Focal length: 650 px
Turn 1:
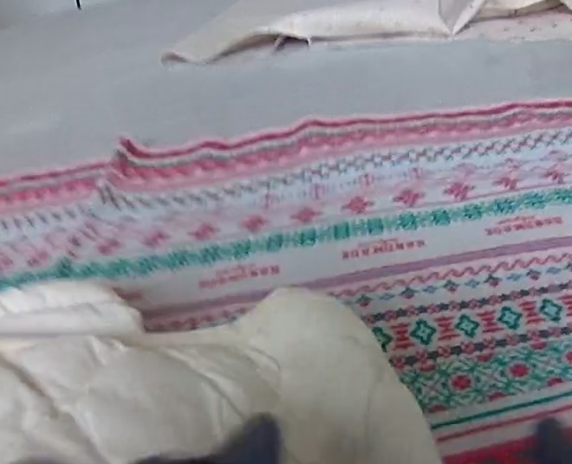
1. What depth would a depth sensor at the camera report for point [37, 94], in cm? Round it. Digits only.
71
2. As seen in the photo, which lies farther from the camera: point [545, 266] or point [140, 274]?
point [140, 274]
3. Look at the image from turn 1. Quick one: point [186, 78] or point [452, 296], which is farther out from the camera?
point [186, 78]
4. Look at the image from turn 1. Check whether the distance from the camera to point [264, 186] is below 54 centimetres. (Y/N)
Y
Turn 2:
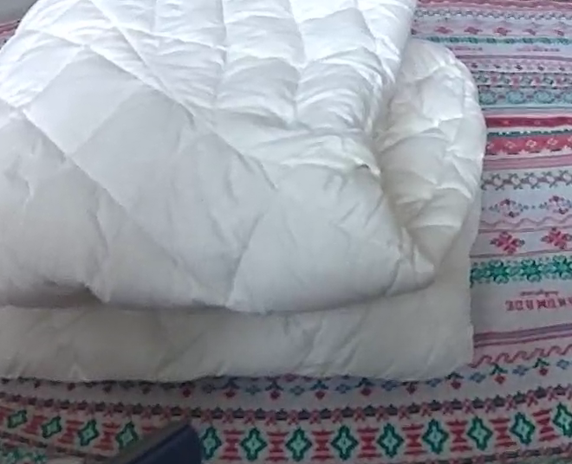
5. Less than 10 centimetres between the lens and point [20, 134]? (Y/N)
N
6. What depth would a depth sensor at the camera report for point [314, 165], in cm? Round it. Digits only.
21
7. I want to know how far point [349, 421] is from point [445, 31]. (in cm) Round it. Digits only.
43
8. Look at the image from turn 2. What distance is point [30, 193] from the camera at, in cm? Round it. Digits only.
24
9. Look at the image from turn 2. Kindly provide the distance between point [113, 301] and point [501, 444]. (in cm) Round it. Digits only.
16
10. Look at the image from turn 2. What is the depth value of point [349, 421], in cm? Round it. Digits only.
25
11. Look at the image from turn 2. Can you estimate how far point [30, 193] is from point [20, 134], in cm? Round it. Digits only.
4
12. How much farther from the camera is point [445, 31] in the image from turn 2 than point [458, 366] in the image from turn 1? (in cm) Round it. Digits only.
34
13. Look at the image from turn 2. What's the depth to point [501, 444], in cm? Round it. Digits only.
23
